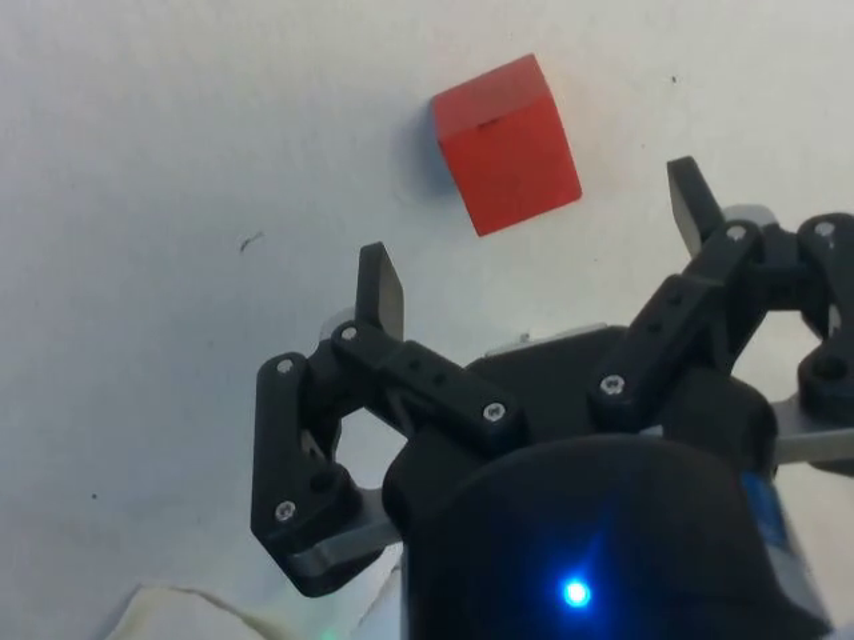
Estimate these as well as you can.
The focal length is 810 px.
**Let's figure out how wide the red cube is. In mm, please.**
49

**What depth would a depth sensor at the camera report for the red cube? In mm, please.**
330

